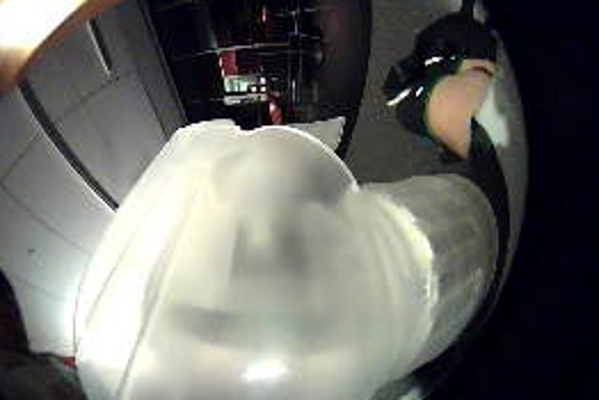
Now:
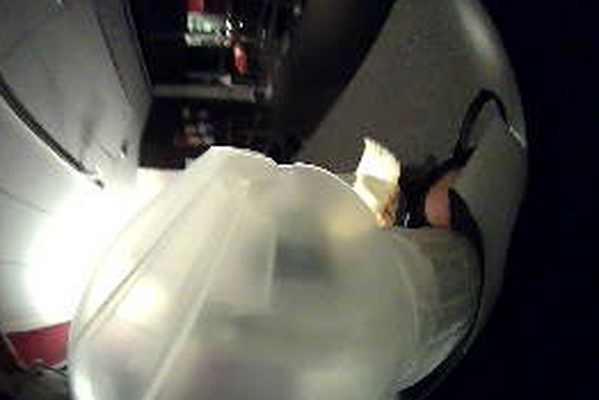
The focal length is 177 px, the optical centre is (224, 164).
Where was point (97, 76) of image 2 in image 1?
[146, 137]
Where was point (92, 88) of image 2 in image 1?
[142, 147]
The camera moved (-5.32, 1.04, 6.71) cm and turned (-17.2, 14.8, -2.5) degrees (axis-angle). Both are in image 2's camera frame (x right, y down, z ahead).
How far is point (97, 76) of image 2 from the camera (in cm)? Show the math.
Match in image 1: (146, 137)
Lens distortion: too large to triangulate
Depth by eye: about 203.1 cm
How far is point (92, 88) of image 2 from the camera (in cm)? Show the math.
Match in image 1: (142, 147)
Lens distortion: too large to triangulate
Depth by eye: about 199.1 cm
